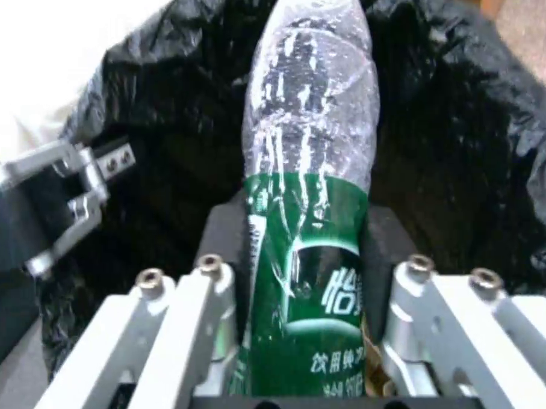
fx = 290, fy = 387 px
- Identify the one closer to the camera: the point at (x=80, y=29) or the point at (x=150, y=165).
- That's the point at (x=150, y=165).
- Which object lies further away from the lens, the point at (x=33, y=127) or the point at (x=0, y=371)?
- Probably the point at (x=0, y=371).
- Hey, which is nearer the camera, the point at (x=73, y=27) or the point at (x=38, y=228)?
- The point at (x=38, y=228), it seems.
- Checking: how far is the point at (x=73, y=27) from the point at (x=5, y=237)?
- I'd say 38.9 cm.
